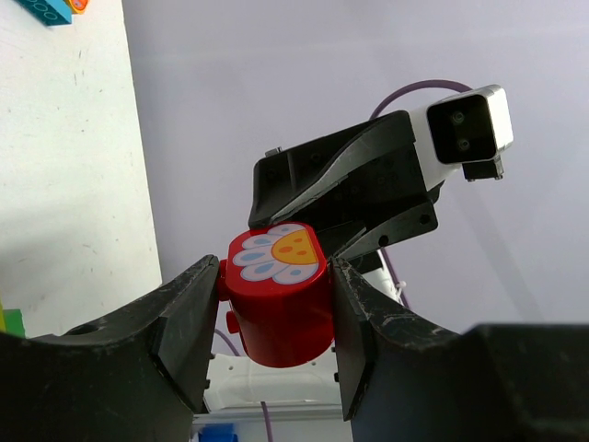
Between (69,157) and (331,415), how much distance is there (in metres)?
0.696

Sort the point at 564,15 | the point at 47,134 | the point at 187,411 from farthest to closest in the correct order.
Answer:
the point at 564,15 → the point at 47,134 → the point at 187,411

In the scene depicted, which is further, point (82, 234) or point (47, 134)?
point (82, 234)

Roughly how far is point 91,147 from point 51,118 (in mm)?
88

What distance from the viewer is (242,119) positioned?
0.743 m

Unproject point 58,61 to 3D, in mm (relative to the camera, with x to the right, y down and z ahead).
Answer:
(-296, -210, 461)

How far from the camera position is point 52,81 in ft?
1.470

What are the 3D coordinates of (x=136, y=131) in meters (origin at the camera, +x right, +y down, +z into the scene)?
(-0.285, -0.175, 0.678)

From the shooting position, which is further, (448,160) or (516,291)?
(516,291)

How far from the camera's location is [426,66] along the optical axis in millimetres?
709

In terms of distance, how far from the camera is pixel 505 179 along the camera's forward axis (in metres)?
0.736

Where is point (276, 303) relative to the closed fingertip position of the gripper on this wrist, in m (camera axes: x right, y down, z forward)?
(0.002, 0.010, -0.028)

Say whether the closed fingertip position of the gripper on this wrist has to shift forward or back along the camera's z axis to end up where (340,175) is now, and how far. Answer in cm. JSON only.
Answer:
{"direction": "forward", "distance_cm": 5.5}

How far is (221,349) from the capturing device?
856mm

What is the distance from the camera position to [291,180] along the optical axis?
0.219 metres

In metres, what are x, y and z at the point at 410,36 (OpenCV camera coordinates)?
(0.241, -0.367, 0.699)

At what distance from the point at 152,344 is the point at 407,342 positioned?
1.96 inches

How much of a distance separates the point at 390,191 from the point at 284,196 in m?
0.085

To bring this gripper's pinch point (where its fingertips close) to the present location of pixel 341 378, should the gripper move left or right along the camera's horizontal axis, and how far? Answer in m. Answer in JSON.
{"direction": "right", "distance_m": 0.022}

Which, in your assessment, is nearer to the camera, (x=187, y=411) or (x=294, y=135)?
(x=187, y=411)

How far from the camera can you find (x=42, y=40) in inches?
17.13

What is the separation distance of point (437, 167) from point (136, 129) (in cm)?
59.6

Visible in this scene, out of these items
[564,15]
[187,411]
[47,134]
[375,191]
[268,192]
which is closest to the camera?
[187,411]

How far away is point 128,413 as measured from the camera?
6.6 cm

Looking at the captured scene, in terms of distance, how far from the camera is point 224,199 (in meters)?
0.778

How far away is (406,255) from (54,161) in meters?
0.649

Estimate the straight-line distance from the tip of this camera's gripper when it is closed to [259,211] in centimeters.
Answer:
4.3
